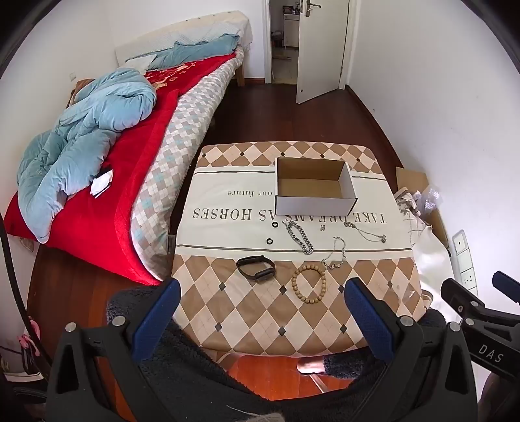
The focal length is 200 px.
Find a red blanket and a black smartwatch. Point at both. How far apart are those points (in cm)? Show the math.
Red blanket: at (91, 229), depth ≈ 42.7 cm
Black smartwatch: at (268, 273), depth ≈ 36.0 cm
Offset across the image ≈ 51.8 cm
Depth offset = 42.7 - 36.0 = 6.7 cm
Distance = √(offset across the image² + depth offset²) = √(51.8² + 6.7²) = 52.2 cm
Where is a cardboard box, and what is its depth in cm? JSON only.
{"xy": [311, 186], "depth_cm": 49.8}
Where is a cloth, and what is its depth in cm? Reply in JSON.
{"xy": [226, 312], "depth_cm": 35.1}
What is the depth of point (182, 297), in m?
0.365
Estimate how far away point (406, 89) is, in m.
0.825
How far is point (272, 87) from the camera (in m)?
1.824
